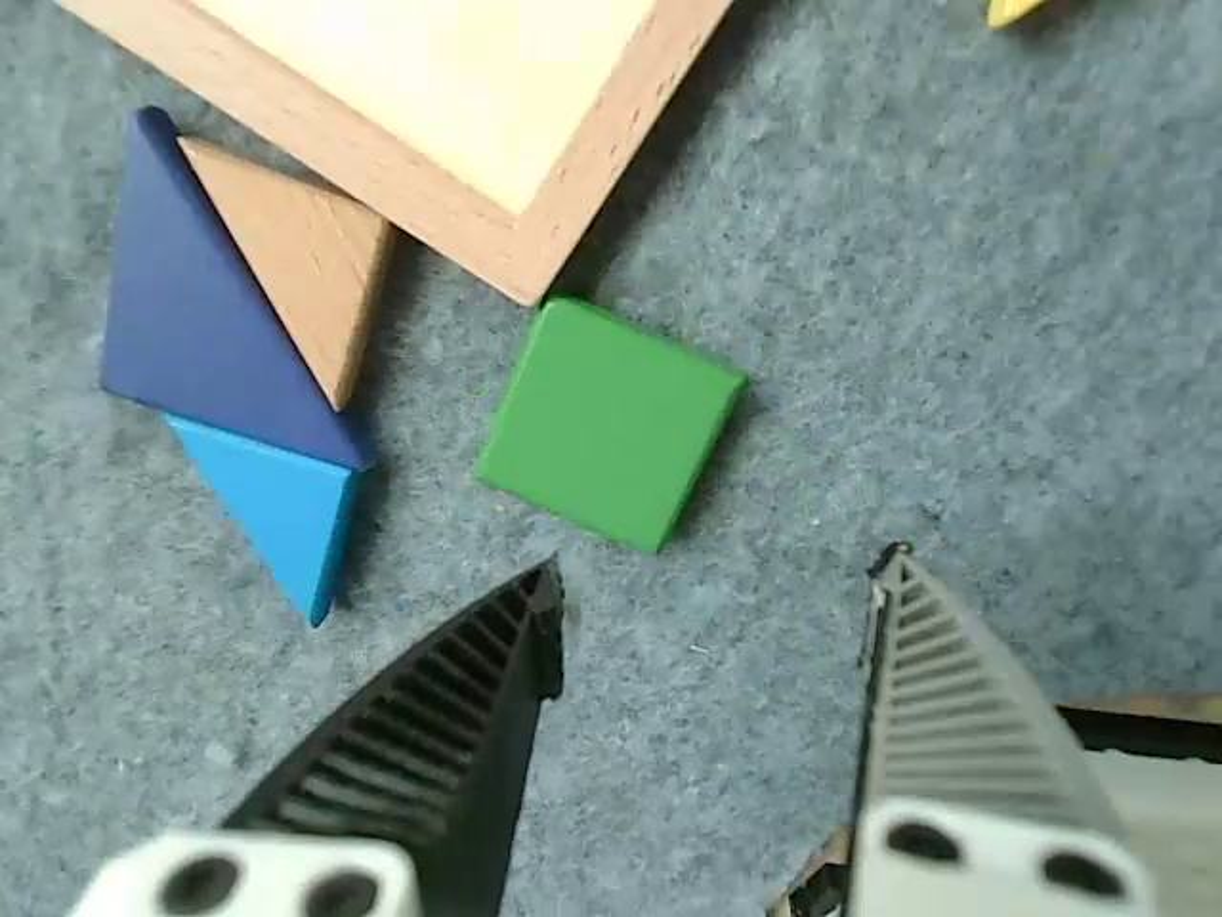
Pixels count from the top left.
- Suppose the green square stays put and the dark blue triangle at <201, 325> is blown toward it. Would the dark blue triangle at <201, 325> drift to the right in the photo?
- Yes
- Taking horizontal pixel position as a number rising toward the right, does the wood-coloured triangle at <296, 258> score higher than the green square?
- No
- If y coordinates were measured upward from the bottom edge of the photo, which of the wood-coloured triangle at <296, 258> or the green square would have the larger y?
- The wood-coloured triangle
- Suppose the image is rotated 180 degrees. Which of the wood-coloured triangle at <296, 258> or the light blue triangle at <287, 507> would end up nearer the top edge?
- The light blue triangle
